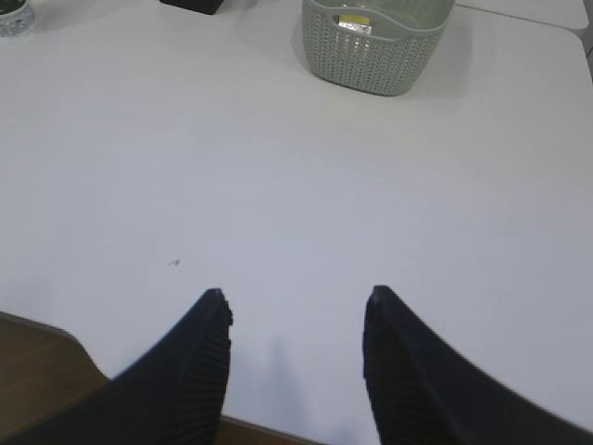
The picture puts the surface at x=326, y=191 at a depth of 42 cm.
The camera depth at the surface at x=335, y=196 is 42 cm.
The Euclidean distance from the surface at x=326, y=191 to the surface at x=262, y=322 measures 14 cm.
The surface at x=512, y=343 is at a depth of 35 cm.
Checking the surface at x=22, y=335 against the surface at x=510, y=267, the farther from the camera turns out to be the surface at x=510, y=267.
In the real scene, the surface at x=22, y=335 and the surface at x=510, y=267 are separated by 39 cm, point to point.
